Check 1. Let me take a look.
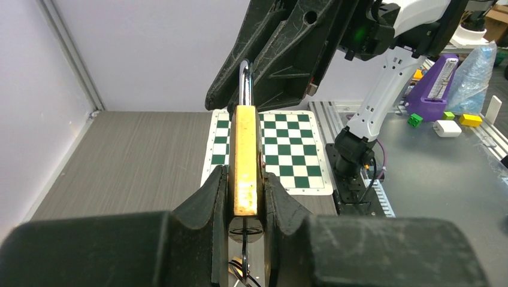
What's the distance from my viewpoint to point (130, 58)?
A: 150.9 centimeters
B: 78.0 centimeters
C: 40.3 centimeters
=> B
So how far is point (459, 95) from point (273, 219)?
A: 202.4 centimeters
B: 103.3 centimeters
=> B
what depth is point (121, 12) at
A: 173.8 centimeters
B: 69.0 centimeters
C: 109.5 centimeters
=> B
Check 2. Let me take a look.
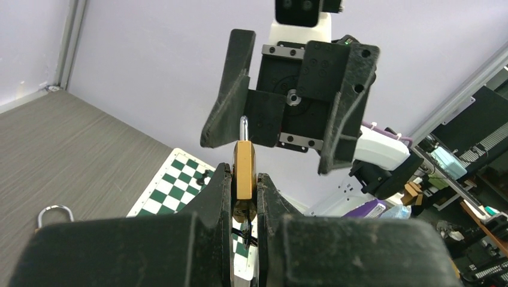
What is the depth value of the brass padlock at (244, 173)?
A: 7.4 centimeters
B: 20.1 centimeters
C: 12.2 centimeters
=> C
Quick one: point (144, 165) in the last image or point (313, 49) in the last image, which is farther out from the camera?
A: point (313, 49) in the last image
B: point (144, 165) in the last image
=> B
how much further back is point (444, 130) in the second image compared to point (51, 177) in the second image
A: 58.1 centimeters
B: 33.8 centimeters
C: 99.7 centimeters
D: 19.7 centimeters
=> B
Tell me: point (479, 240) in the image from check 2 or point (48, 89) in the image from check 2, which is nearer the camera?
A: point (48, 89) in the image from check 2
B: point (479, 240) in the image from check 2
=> A
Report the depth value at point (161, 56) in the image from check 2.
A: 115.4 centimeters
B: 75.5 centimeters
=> B
